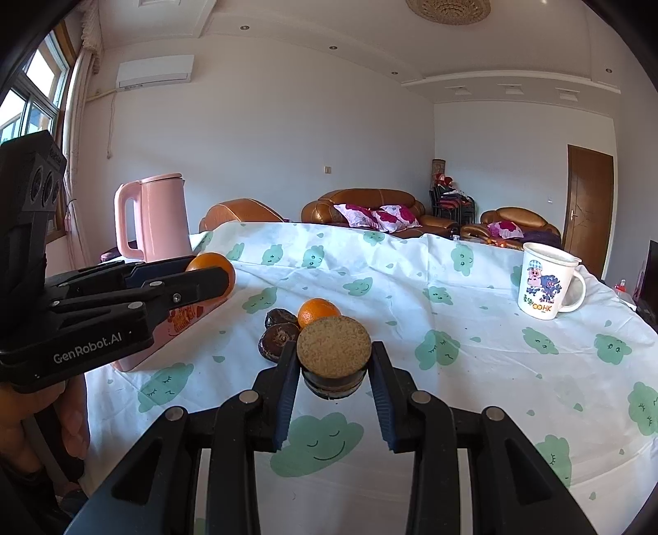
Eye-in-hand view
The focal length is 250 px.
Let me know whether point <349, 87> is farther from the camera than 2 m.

Yep

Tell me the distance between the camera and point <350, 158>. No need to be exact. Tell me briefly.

About 3.1 m.

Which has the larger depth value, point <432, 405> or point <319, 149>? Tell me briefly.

Probably point <319, 149>.

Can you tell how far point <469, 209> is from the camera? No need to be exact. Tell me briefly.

Looks like 3.7 m.

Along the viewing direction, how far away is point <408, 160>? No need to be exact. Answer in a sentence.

It's roughly 3.7 m from the lens.

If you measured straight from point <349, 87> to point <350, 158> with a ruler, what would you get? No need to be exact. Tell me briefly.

roughly 1.1 m

